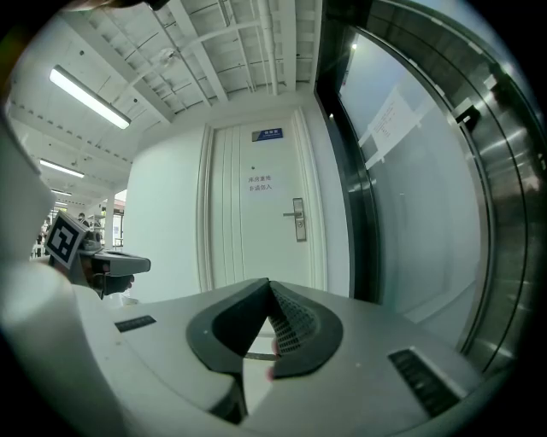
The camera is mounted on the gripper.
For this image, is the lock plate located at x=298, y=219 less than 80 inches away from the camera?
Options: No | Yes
Yes
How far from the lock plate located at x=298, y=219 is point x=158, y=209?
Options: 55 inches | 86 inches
55 inches
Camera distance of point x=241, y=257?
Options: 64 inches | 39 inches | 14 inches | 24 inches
39 inches
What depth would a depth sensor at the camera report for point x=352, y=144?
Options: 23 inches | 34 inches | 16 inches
34 inches
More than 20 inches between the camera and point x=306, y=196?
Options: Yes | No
Yes
